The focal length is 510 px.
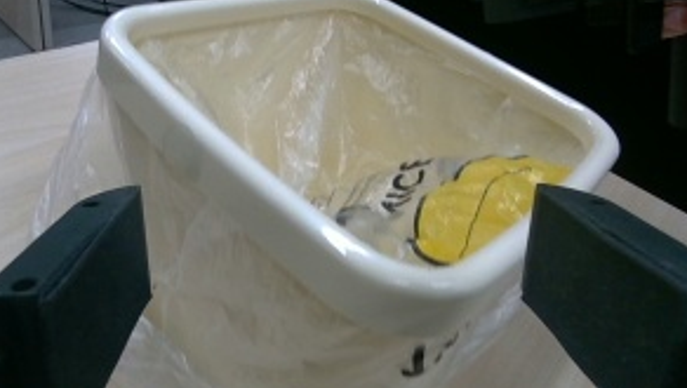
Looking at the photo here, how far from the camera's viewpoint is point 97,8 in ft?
5.89

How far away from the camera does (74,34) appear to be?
1.63 meters

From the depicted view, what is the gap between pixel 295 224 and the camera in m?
0.14

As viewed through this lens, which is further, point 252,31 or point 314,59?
point 314,59

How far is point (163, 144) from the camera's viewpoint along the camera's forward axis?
6.22 inches

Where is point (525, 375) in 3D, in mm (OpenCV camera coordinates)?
(101, 101, 299)

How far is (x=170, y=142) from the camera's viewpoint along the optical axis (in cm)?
15.5

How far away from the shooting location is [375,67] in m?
0.28

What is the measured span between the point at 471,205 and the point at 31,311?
0.510ft

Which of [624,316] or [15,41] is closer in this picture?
[624,316]

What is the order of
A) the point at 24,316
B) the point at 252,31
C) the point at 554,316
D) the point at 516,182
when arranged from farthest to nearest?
the point at 252,31 → the point at 516,182 → the point at 554,316 → the point at 24,316

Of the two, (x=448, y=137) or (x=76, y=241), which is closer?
(x=76, y=241)

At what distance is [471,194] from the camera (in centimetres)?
19.2

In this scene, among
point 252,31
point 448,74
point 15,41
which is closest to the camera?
point 252,31

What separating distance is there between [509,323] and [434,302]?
0.717 ft

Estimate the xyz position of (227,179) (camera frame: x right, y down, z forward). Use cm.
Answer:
(-3.3, -0.4, 14.4)

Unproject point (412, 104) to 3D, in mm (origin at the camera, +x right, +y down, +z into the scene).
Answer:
(36, -47, 269)

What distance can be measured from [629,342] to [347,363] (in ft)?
0.29

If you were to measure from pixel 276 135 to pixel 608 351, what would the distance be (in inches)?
8.11

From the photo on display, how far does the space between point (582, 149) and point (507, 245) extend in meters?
0.11

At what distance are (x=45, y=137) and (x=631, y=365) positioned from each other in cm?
36.7

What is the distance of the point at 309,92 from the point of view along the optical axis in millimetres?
269

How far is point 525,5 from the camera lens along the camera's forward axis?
0.25 m
